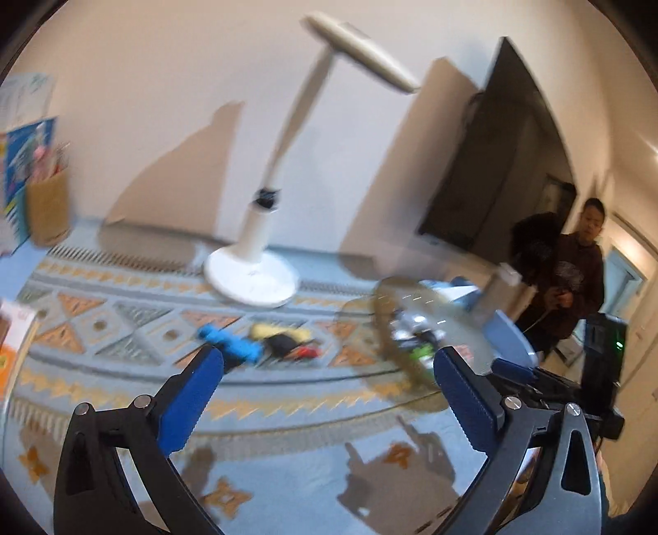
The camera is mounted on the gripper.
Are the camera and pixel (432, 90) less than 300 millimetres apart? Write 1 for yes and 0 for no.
0

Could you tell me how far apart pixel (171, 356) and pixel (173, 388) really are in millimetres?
211 millimetres.

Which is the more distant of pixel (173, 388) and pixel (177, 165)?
Pixel (177, 165).

